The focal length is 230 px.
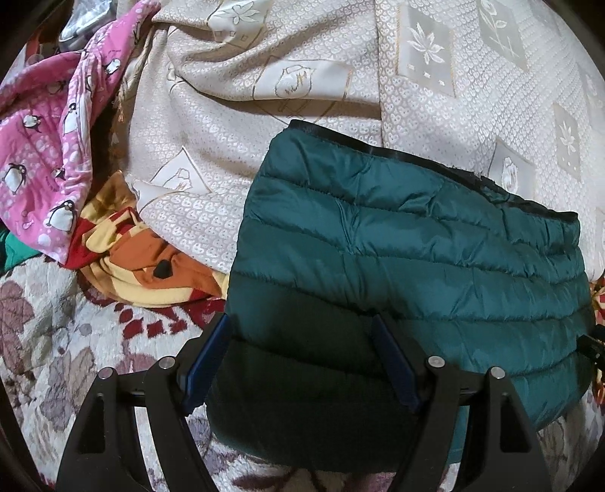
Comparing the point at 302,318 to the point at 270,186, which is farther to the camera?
the point at 270,186

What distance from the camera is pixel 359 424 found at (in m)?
0.079

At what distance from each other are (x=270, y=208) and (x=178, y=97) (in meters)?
0.249

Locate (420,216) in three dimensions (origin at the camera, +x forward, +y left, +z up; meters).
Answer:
(0.154, -0.086, 0.028)

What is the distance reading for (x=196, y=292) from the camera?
0.230m

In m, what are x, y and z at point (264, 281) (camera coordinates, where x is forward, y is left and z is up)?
(0.133, 0.023, -0.016)

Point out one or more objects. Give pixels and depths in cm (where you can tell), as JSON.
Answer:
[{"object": "beige patterned bedspread", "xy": [303, 76], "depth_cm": 22.4}, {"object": "floral blanket", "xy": [57, 333]}, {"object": "orange-red-yellow cloth", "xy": [144, 257], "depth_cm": 22.3}, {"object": "dark green quilted puffer jacket", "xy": [397, 246], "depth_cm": 14.2}]

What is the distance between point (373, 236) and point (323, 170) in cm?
5.8

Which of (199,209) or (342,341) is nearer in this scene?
(342,341)

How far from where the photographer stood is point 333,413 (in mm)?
84

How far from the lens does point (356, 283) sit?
0.132 meters

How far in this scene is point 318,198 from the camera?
0.159 metres

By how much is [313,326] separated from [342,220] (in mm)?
74

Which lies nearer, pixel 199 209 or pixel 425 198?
pixel 425 198

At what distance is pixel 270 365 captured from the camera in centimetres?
10.3

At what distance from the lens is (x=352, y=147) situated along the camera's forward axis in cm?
16.0

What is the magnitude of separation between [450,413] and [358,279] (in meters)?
0.095

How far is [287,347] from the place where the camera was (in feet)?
0.353
